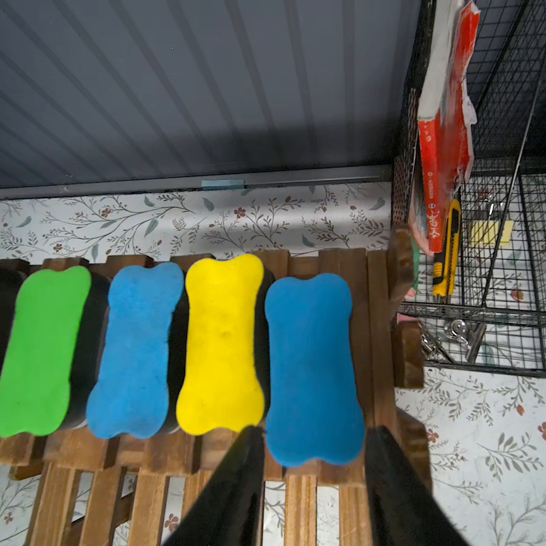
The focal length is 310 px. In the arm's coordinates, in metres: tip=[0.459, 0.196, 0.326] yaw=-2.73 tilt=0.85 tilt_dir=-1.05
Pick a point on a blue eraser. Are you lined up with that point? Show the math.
Blue eraser: at (311, 358)
Going straight down, the gripper lands at: (326, 433)
Offset right in the image ≈ -0.006 m
Offset up in the image ≈ 0.026 m
Image right, in the arm's axes = (cos(yaw), sin(yaw)) = (cos(-2.73), sin(-2.73)) = (-0.916, -0.400)
Image up, in the arm's axes = (-sin(yaw), cos(yaw)) = (0.400, -0.916)
Move = offset right × image right + offset up × image up = -0.006 × (-0.916, -0.400) + 0.026 × (0.400, -0.916) = (0.016, -0.021) m
Target = tip + move = (0.459, 0.196) + (0.016, -0.021) = (0.475, 0.175) m
Distance to move = √(0.016² + (-0.021)²) = 0.026 m
Lined up (within 0.02 m)? 0.026 ≥ 0.02, so no
